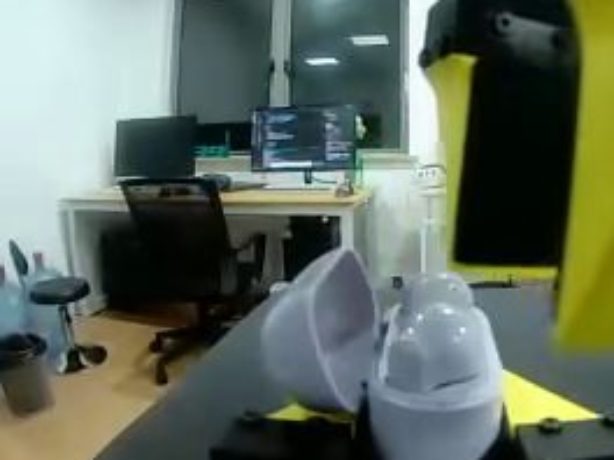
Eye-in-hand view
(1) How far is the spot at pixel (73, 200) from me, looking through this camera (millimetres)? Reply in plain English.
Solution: The distance from the camera to the spot at pixel (73, 200) is 2511 millimetres.
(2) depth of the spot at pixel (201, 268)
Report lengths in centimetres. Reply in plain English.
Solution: The spot at pixel (201, 268) sits 192.8 centimetres from the camera.
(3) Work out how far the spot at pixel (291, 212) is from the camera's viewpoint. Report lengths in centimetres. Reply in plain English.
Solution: The range from the camera to the spot at pixel (291, 212) is 212.6 centimetres.
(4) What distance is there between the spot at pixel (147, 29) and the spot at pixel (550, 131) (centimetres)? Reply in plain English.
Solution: The straight-line distance between the spot at pixel (147, 29) and the spot at pixel (550, 131) is 352.3 centimetres.
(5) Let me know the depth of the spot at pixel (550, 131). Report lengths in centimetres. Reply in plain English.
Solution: The spot at pixel (550, 131) appears at a camera distance of 7.3 centimetres.
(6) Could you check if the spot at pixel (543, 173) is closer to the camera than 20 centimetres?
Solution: Yes.
